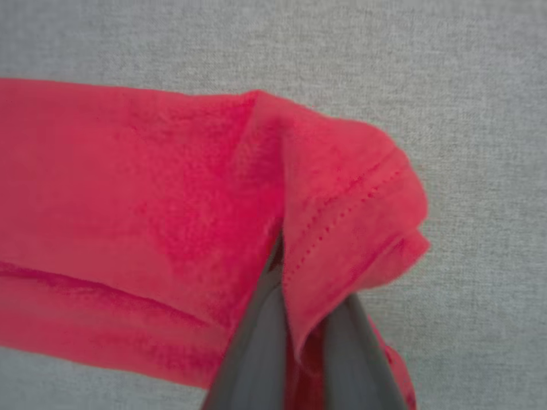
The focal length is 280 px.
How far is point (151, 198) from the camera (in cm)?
13.1
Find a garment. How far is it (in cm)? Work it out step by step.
Location: (116, 194)
Edge pixels: (165, 378), (180, 94)
Size in the image = sqrt((180 - 165)^2 + (378 - 94)^2) = 284 px
Actual size: about 13.4 cm
Depth = focal length * actual size / size in the image = 280 * 13.4 / 284 = 13.2 cm
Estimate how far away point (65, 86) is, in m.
0.133
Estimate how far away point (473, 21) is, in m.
0.126
